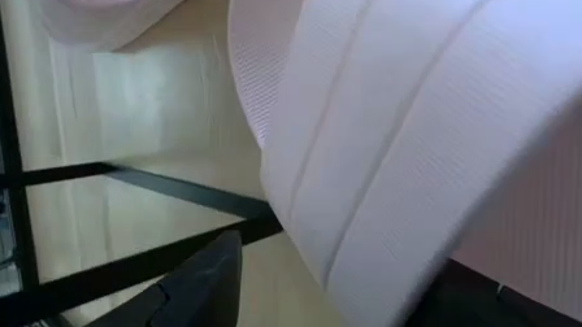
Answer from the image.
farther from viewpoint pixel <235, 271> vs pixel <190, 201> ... pixel <190, 201>
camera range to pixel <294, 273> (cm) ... 20.1
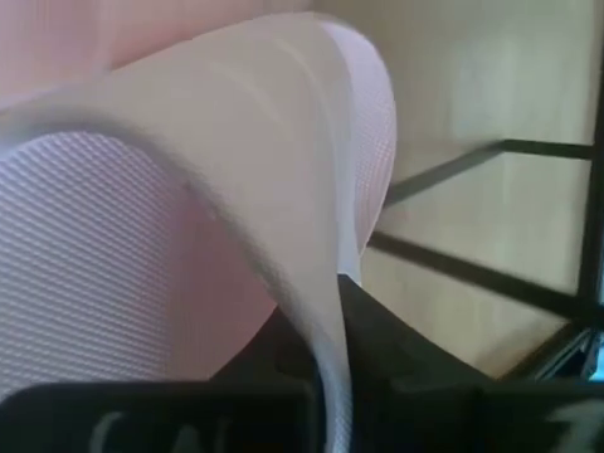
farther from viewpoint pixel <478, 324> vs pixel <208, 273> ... pixel <478, 324>
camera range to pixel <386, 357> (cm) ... 6.5
